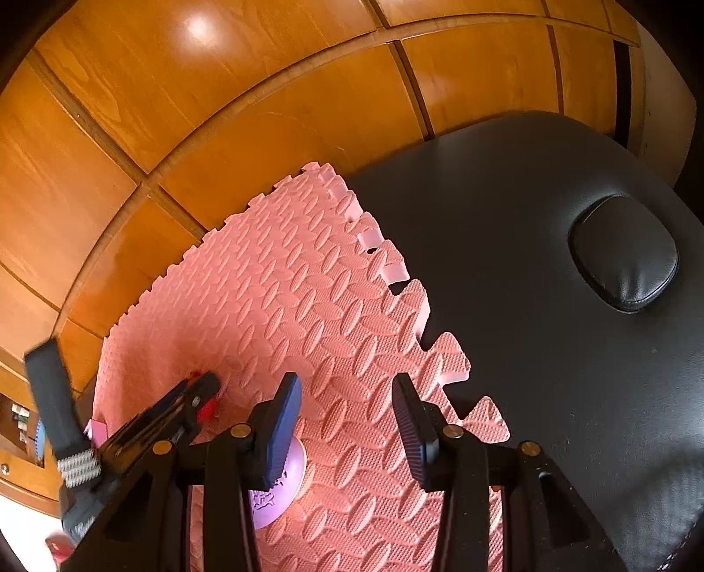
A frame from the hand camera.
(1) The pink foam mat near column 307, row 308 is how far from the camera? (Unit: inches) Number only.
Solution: 8
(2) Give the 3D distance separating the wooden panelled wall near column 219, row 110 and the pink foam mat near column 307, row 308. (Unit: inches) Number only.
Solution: 11
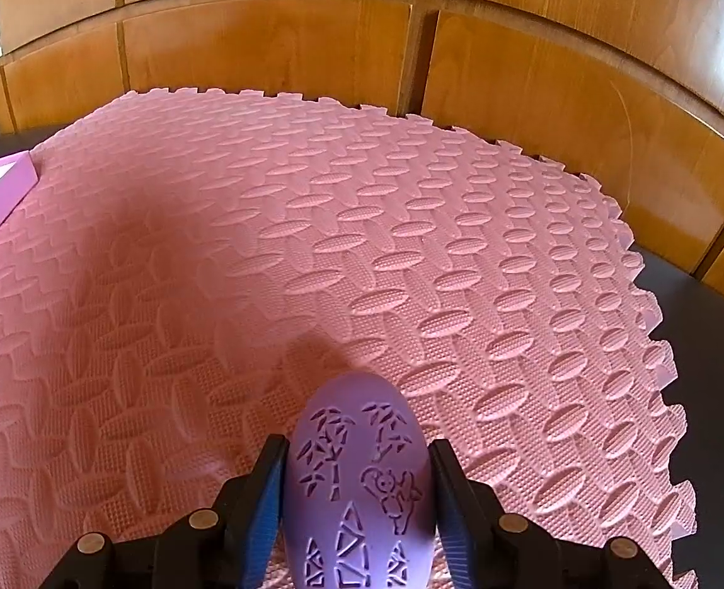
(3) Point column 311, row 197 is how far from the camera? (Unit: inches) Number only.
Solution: 9
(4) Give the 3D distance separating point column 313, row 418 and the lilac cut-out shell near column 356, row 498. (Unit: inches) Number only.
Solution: 1
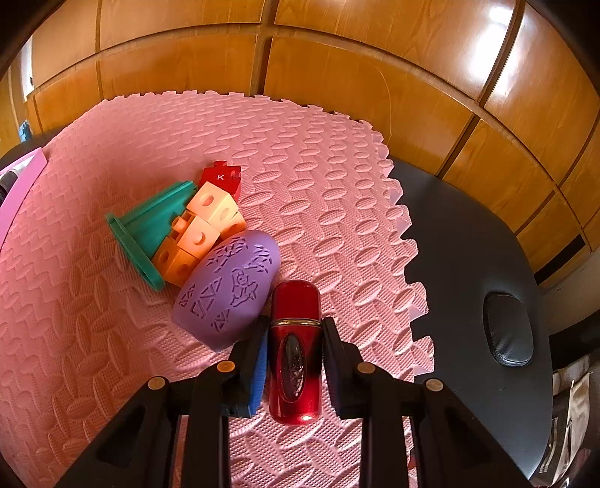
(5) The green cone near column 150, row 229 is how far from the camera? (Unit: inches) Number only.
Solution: 4
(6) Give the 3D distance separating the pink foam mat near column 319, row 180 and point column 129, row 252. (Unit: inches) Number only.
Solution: 7
